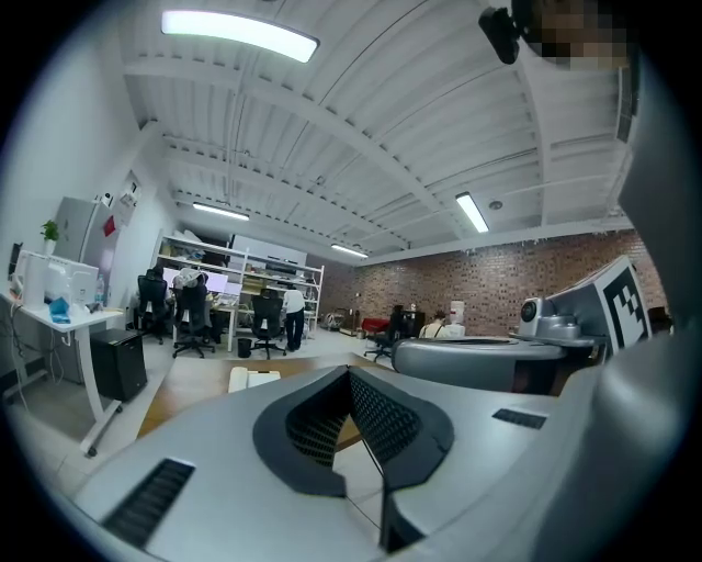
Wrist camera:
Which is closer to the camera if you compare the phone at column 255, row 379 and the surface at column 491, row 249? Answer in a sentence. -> Depth-wise, of the phone at column 255, row 379 and the surface at column 491, row 249, the nearer is the phone at column 255, row 379.
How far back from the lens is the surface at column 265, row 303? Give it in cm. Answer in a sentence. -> The surface at column 265, row 303 is at a depth of 236.5 cm.
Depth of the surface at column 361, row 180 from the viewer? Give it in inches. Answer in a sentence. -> From the lens, the surface at column 361, row 180 is about 89.6 in away.
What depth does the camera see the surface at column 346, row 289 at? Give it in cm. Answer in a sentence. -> Measured from the camera, the surface at column 346, row 289 is 594.9 cm away.
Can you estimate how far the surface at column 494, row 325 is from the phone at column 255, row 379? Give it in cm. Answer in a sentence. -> A string stretched from the phone at column 255, row 379 to the surface at column 494, row 325 would measure 352.6 cm.
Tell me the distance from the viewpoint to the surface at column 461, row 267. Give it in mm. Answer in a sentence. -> In this image, the depth of the surface at column 461, row 267 is roughly 3082 mm.
